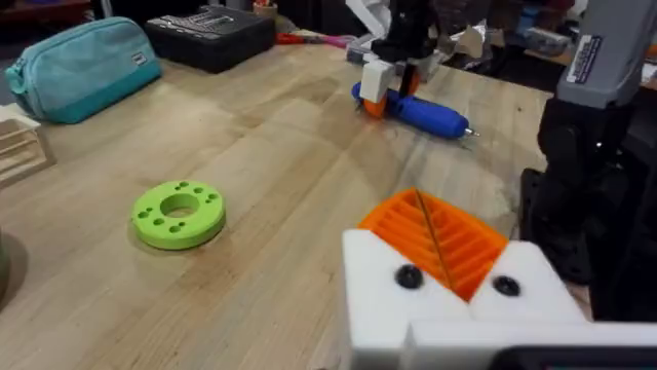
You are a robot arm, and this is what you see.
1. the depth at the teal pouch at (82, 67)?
20.3 inches
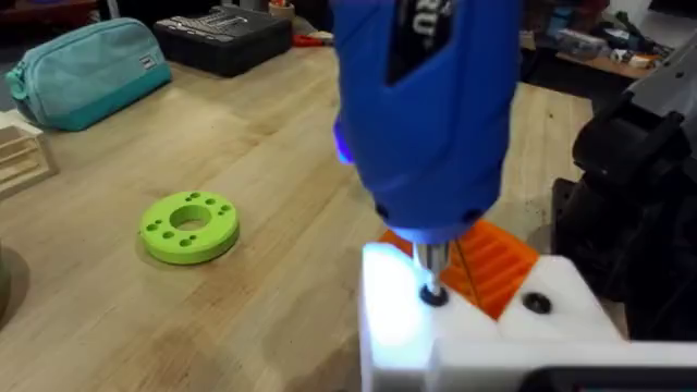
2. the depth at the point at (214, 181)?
18.2 inches
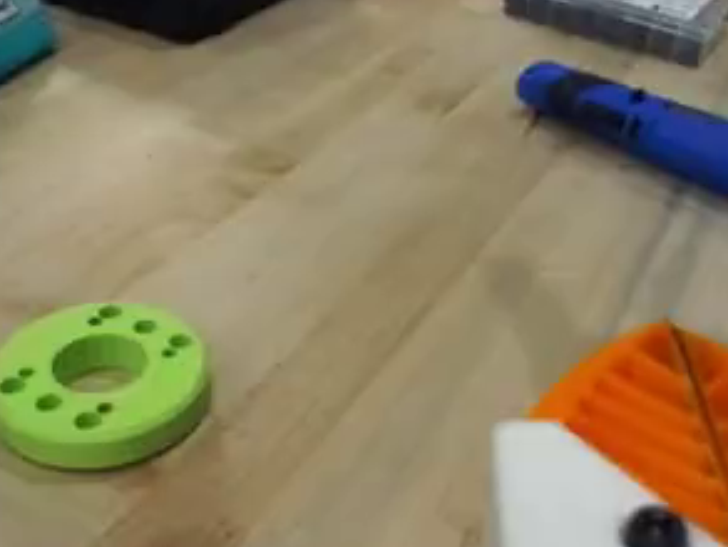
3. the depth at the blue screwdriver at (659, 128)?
23.3 inches
